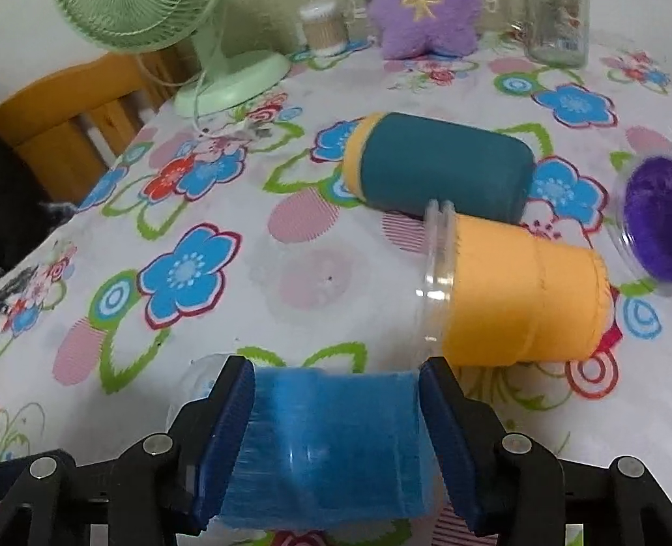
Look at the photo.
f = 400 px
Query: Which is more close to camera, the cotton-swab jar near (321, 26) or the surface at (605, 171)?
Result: surface at (605, 171)
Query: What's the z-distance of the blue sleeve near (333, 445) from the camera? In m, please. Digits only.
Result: 0.110
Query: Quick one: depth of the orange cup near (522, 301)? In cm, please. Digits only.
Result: 13.9
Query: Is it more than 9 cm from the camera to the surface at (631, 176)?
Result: yes
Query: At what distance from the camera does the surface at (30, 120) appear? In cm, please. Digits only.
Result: 65.2
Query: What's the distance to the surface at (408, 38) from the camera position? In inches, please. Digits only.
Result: 16.1
